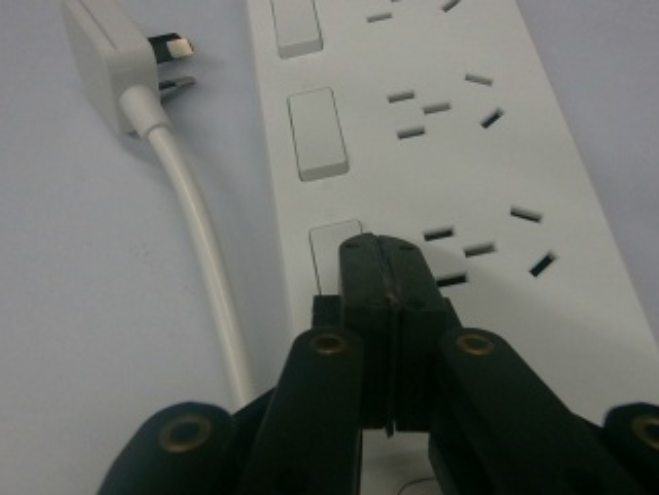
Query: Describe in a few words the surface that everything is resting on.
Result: a plain, pale grey surface
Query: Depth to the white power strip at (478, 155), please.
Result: ~0.122 metres
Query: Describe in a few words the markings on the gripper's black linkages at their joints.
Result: round, brass-coloured rings
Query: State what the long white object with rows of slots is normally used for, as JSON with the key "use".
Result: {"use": "supplying electricity to several plugged-in devices"}
